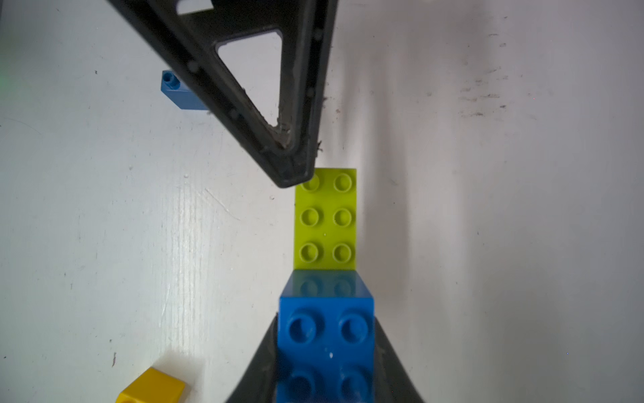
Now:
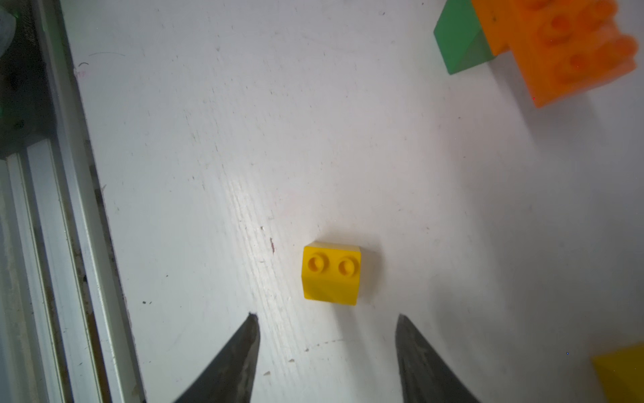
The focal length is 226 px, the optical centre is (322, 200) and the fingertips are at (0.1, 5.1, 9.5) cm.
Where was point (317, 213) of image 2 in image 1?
[163, 343]
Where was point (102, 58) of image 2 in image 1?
[19, 126]
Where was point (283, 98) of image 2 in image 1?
[170, 235]
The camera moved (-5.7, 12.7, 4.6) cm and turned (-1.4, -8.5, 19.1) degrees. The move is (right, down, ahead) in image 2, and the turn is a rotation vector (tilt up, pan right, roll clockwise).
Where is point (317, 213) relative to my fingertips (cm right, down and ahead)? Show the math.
Match in image 1: (163, 343)
Lens distortion: small
Without the rotation = (163, 343) rotated by (1.4, 8.5, -19.1) degrees = (258, 361)
Shift in y = 361 - 213 = 148 px
Pixels from centre = 361 - 200 = 161 px
Depth = (focal length * move down - pixels from centre * move ahead) / shift = (226 * 12.7 - 161 * 4.6) / 148 = (2870.2 - 740.6) / 148 = 2129.6 / 148 = 14.4 cm
Right of the camera = (x - centre x) * depth / focal length = (317 - 322) * 14.4 / 226 = -0.3 cm
Down from the camera = (y - centre y) * depth / focal length = (213 - 200) * 14.4 / 226 = 0.8 cm
From the fingertips = (right, down, depth) - fingertips = (-0.3, 0.8, 14.4) - (0.1, 5.1, 9.5) = (-0.4, -4.3, 4.9) cm
If I closed now, would that point be between the fingertips? no
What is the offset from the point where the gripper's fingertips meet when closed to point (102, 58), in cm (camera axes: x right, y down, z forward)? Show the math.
Match in image 1: (19, 126)
Lens distortion: small
Without the rotation = (19, 126) rotated by (1.4, 8.5, -19.1) degrees = (90, 215)
Shift in y = 215 - 58 = 157 px
Pixels from centre = 215 - 200 = 15 px
Depth = (focal length * move down - pixels from centre * move ahead) / shift = (226 * 12.7 - 15 * 4.6) / 157 = (2870.2 - 69) / 157 = 2801.2 / 157 = 17.8 cm
Right of the camera: about -17.4 cm
Down from the camera: about -10.5 cm
From the fingertips = (right, down, depth) - fingertips = (-17.4, -10.5, 17.8) - (0.1, 5.1, 9.5) = (-17.5, -15.6, 8.3) cm
If I closed now, would that point be between the fingertips? no
